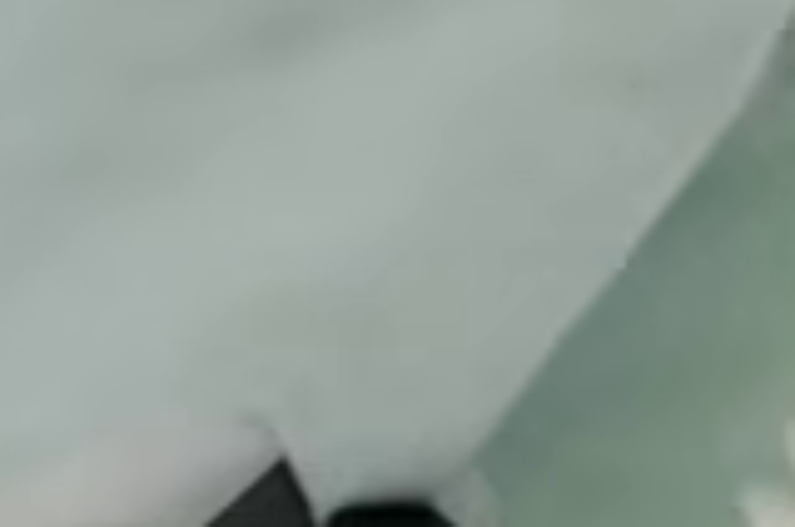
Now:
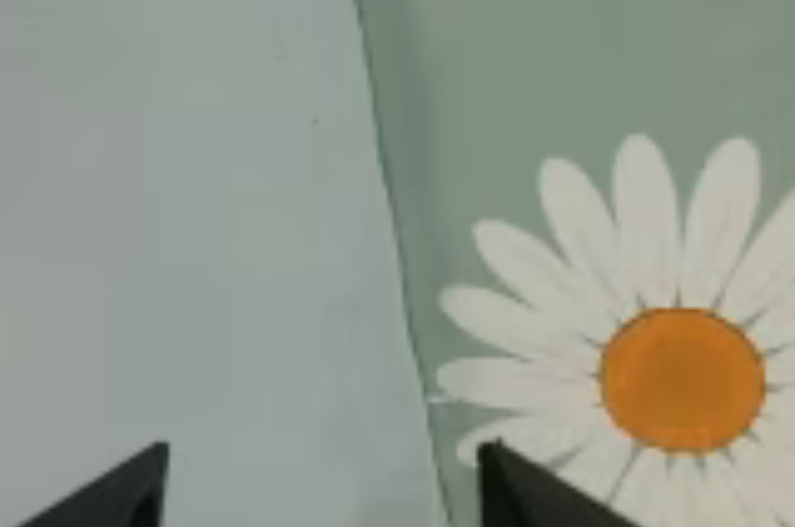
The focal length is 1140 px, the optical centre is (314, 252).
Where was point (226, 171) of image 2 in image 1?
[538, 311]
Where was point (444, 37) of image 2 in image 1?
[793, 229]
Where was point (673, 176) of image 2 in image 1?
out of view
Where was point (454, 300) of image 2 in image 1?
[747, 489]
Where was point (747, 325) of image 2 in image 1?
out of view
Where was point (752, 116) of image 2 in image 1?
out of view
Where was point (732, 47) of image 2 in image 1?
out of view
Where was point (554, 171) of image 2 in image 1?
out of view
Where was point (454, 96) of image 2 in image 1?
[791, 289]
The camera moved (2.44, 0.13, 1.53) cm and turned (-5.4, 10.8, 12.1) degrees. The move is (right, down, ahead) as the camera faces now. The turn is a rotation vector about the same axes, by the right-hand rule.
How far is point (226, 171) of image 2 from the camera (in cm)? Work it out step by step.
Match in image 1: (538, 311)
Lens distortion: small
Without the rotation = (538, 311) rotated by (5.4, -10.8, -12.1) degrees = (318, 179)
Shift in x = 318 - 226 = 92 px
Pixels from centre = 318 - 314 = 4 px
Depth = (focal length * move right - pixels from centre * move ahead) / shift = (1140 * 2.44 - 4 * 1.53) / 92 = (2781.6 - 6.12) / 92 = 2775.48 / 92 = 30.2 cm
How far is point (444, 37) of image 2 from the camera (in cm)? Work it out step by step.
Match in image 1: (793, 229)
Lens distortion: small
Without the rotation = (793, 229) rotated by (5.4, -10.8, -12.1) degrees = (535, 52)
Shift in x = 535 - 444 = 91 px
Pixels from centre = 535 - 314 = 221 px
Depth = (focal length * move right - pixels from centre * move ahead) / shift = (1140 * 2.44 - 221 * 1.53) / 91 = (2781.6 - 338.13) / 91 = 2443.47 / 91 = 26.9 cm
